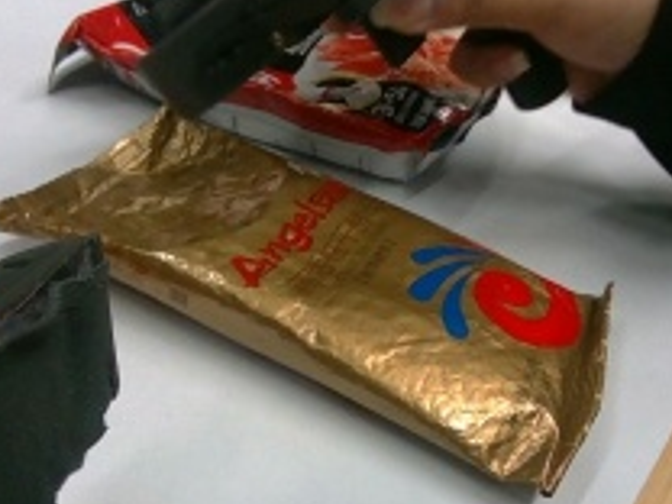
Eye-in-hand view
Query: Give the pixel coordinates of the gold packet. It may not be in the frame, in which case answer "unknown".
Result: (373, 292)
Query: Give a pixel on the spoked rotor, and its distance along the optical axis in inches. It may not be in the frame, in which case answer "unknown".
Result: unknown
